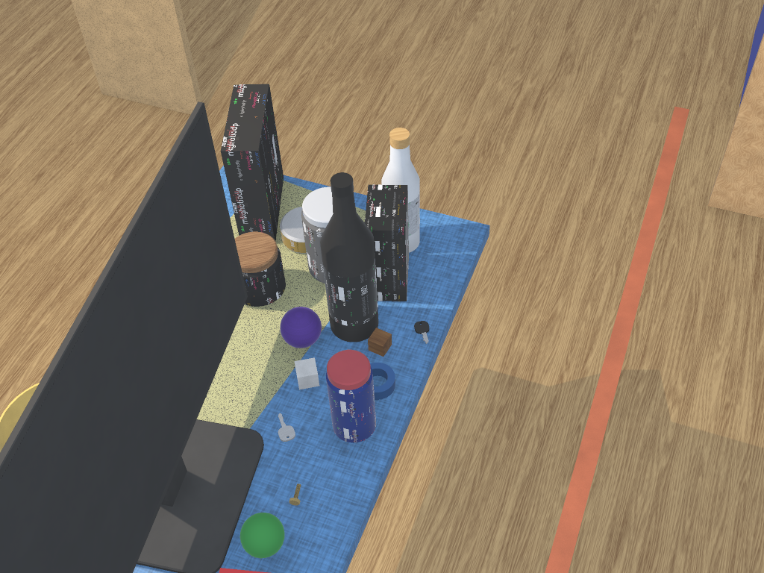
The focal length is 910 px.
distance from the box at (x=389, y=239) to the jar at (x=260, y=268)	0.2 meters
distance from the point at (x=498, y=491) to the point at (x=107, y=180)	1.7 meters
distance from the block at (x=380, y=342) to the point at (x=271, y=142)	0.4 meters
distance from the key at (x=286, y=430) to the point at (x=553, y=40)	2.6 meters
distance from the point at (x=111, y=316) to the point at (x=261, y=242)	0.5 meters
